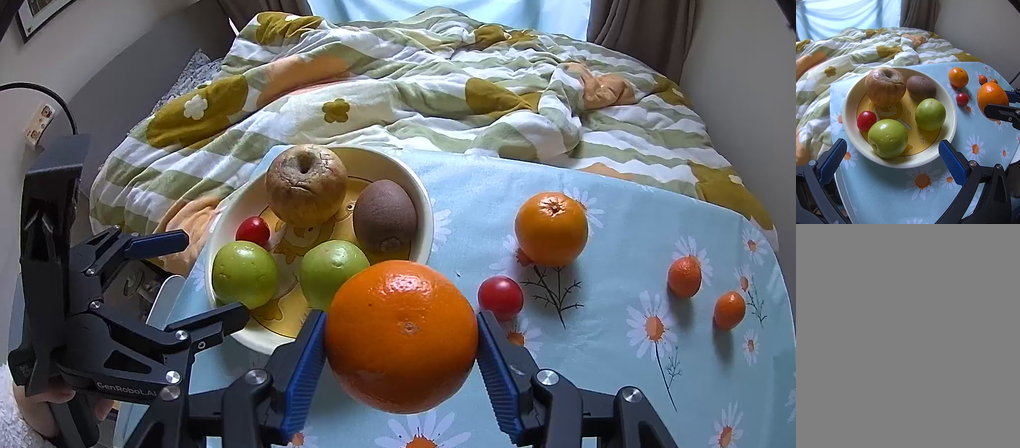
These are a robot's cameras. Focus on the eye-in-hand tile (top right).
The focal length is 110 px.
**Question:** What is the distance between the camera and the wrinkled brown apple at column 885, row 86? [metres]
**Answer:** About 0.157 m

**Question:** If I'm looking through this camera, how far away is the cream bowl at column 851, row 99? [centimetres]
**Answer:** About 18.7 cm

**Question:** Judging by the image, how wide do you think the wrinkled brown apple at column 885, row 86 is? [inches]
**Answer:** About 2.6 in

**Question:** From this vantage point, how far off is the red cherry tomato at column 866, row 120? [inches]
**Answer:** About 6.5 in

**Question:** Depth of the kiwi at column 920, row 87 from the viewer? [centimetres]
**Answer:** About 19.6 cm

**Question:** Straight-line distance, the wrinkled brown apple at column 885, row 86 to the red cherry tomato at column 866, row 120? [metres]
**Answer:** About 0.060 m

